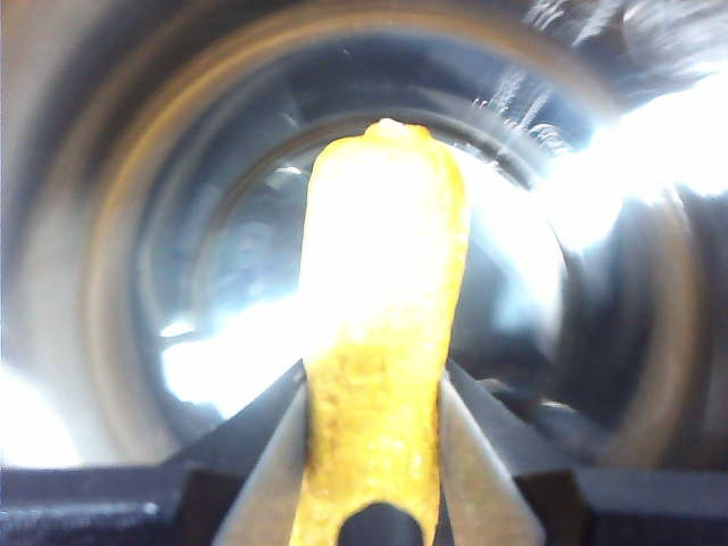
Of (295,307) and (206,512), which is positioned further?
(295,307)

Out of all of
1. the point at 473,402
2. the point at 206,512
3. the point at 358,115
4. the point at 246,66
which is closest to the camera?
the point at 206,512

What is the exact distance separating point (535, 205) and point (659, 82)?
6.1 centimetres

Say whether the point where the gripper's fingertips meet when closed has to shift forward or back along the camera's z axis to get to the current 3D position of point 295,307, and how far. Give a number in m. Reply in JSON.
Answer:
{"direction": "forward", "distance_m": 0.056}

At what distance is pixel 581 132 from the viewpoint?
16.7 cm

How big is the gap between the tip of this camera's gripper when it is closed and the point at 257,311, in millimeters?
72

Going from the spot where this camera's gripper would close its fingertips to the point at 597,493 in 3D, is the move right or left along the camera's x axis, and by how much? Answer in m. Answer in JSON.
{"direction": "right", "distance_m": 0.028}

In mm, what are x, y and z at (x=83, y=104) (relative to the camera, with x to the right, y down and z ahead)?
(-82, -47, 146)

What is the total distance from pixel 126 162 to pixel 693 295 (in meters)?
0.186

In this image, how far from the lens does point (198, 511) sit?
0.215 ft

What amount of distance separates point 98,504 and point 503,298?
0.167 meters

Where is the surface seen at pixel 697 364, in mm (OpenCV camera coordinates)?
(103, 30, 164)

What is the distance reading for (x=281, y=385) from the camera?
11.3 centimetres

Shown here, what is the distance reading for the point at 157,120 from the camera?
0.536 feet

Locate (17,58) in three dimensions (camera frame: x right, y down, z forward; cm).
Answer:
(-8.8, -5.3, 12.7)

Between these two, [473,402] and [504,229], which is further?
[504,229]

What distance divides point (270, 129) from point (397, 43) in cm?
5.2

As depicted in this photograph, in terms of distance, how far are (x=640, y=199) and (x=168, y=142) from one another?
0.155 meters

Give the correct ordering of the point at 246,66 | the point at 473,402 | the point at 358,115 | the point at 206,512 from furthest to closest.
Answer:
the point at 358,115
the point at 246,66
the point at 473,402
the point at 206,512

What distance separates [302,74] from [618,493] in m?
0.150

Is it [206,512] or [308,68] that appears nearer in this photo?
[206,512]

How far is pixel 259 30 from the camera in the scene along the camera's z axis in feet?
0.509

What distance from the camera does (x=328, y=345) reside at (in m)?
0.114

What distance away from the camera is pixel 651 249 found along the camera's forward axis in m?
0.170

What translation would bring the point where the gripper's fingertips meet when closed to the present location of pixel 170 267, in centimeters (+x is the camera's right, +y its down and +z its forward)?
(-7.3, -2.7, 5.0)

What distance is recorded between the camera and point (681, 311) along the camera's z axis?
16.7 cm

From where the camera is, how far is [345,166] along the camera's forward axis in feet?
0.367
